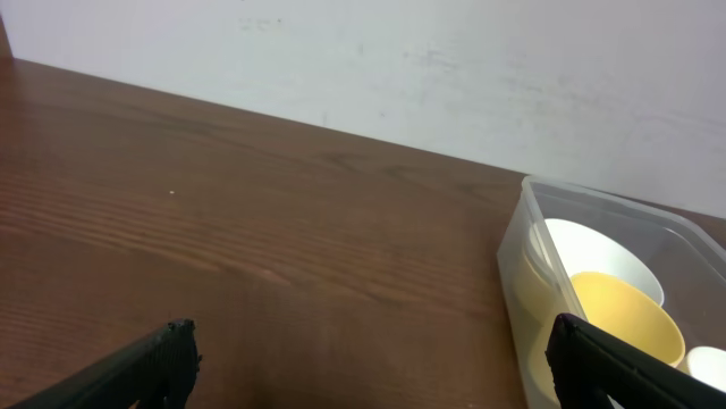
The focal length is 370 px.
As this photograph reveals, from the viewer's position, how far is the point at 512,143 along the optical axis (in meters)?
0.585

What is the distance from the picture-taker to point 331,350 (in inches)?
10.87

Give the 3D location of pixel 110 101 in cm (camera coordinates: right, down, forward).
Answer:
(-36.2, -14.7, 51.7)

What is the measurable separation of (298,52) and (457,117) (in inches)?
10.09

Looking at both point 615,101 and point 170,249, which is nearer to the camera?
point 170,249

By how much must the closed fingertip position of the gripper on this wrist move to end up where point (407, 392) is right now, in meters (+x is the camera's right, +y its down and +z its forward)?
(0.031, 0.100, 0.167)

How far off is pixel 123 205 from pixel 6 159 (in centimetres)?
13.9

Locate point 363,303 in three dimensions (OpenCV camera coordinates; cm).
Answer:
(-0.2, 8.5, 32.0)

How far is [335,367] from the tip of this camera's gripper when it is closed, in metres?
0.190

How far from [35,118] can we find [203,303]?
0.365m

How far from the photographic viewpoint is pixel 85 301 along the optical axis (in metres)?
0.264

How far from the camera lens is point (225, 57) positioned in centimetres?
54.4

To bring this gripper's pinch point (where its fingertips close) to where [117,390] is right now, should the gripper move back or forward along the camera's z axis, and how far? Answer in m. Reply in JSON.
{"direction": "back", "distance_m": 0.030}

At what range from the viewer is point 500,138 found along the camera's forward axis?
22.90 inches

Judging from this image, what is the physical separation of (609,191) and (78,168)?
755mm

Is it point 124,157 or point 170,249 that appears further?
point 124,157

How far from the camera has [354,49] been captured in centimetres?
52.4

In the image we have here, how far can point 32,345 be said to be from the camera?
0.759ft

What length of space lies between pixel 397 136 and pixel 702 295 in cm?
41.4

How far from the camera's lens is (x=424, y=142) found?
1.959 ft

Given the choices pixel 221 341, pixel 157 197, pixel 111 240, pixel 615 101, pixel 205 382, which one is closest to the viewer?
pixel 205 382

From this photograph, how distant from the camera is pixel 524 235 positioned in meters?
0.323

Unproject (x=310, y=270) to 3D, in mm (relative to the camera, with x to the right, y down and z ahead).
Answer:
(-51, 60, 338)

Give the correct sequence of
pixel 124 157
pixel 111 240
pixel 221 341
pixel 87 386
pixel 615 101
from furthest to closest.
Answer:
1. pixel 615 101
2. pixel 124 157
3. pixel 111 240
4. pixel 221 341
5. pixel 87 386

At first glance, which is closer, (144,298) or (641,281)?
(144,298)

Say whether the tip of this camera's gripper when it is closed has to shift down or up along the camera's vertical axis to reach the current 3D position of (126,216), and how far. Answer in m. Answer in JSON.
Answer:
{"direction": "up", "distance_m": 0.023}

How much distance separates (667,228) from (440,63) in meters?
0.340
